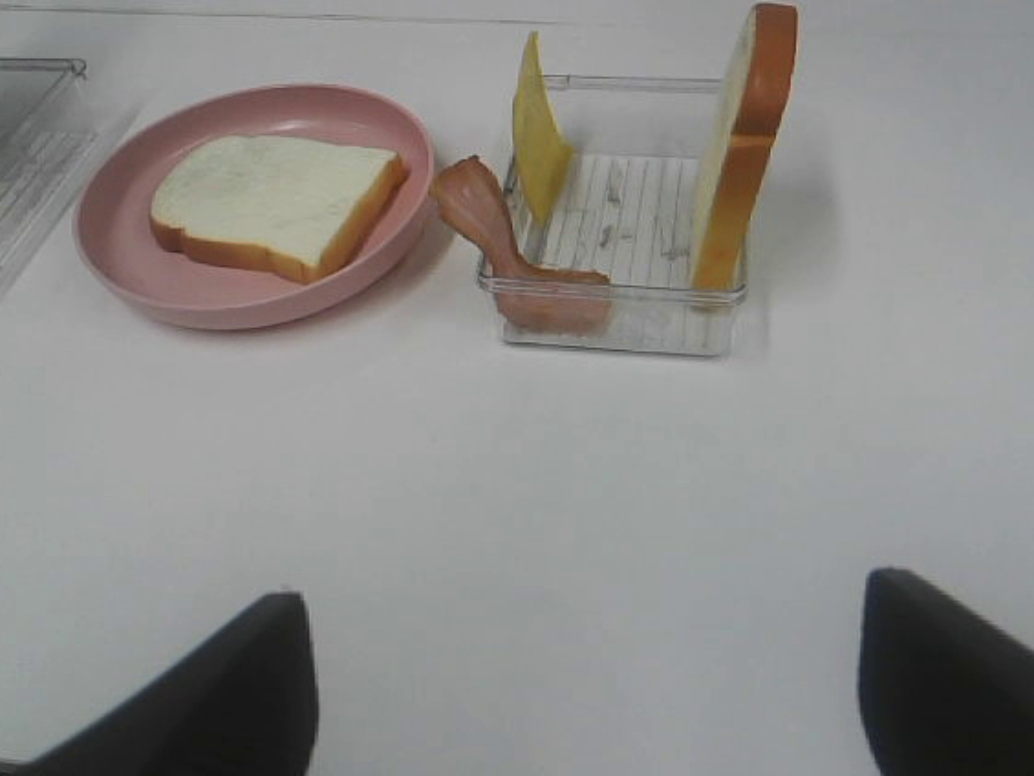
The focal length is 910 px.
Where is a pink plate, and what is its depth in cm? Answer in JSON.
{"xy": [180, 291], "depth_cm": 50.9}
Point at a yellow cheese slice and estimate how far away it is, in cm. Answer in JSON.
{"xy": [542, 150], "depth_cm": 53.8}
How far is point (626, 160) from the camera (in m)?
0.58
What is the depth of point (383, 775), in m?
0.34
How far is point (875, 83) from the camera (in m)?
0.62
